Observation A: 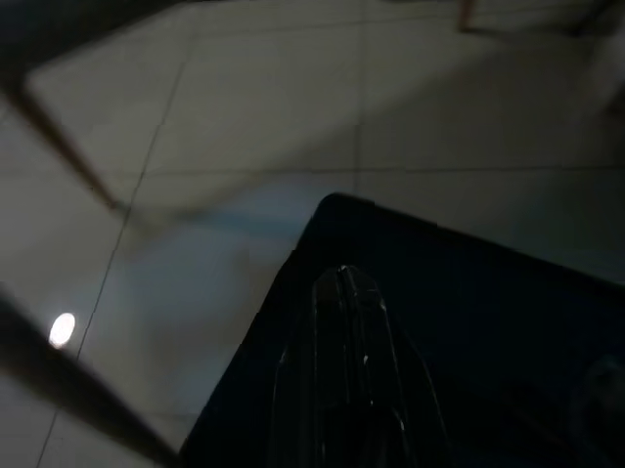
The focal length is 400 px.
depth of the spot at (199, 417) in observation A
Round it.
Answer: Approx. 0.82m
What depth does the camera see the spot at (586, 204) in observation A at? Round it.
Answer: Approx. 0.91m
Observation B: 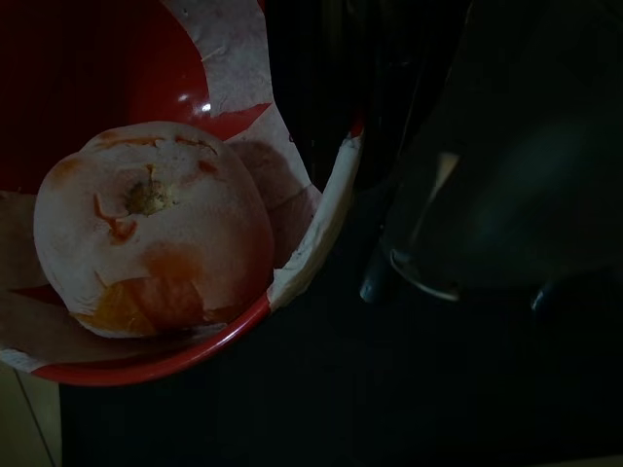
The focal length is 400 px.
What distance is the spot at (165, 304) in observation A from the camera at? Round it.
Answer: Approx. 0.94m
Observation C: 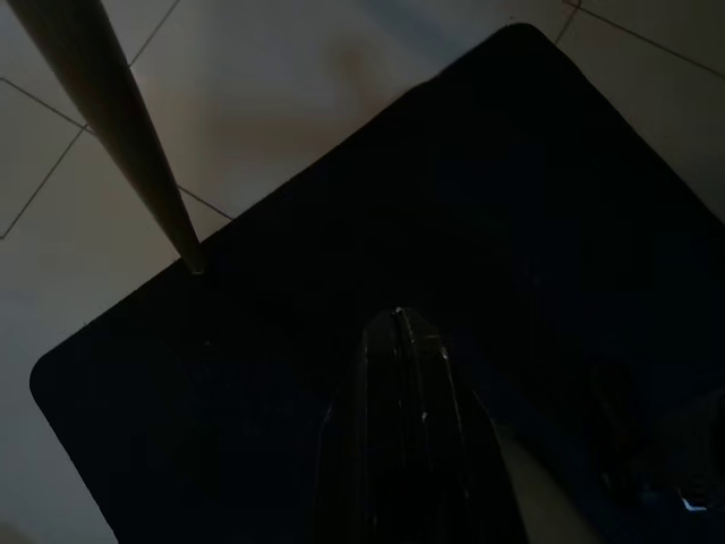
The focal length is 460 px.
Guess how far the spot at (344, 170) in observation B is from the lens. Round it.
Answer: Approx. 0.07m
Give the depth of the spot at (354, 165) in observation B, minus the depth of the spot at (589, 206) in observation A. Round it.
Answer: -0.83m
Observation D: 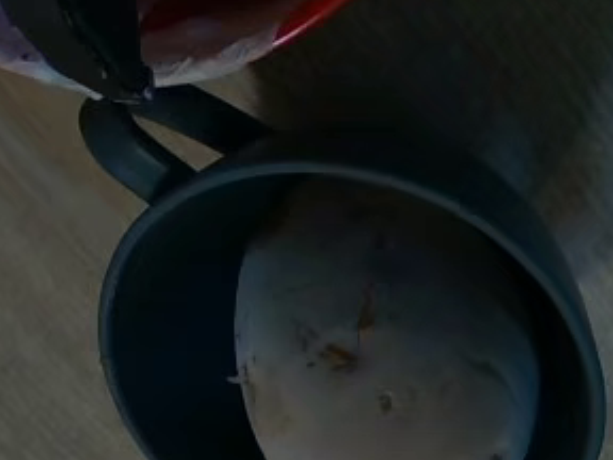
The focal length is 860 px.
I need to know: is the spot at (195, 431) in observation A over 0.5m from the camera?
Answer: Yes
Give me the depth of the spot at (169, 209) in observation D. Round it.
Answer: Approx. 0.18m
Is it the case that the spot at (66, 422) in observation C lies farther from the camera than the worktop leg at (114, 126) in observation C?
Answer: Yes
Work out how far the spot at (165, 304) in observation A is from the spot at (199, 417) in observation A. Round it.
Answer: Approx. 0.27m
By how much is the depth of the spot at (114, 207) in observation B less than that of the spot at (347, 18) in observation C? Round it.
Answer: 0.72m
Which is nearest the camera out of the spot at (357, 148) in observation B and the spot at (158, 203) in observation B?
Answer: The spot at (357, 148) in observation B
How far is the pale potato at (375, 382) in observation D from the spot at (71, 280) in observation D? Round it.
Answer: Approx. 0.13m
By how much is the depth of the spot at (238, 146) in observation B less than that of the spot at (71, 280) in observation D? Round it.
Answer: 0.11m
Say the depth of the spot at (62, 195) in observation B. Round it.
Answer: Approx. 0.12m
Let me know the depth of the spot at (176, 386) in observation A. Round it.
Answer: Approx. 0.85m
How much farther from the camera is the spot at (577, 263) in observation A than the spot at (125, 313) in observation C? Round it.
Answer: 0.14m
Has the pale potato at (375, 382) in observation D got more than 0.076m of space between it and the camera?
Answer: Yes
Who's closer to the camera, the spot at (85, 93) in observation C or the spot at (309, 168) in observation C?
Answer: The spot at (85, 93) in observation C
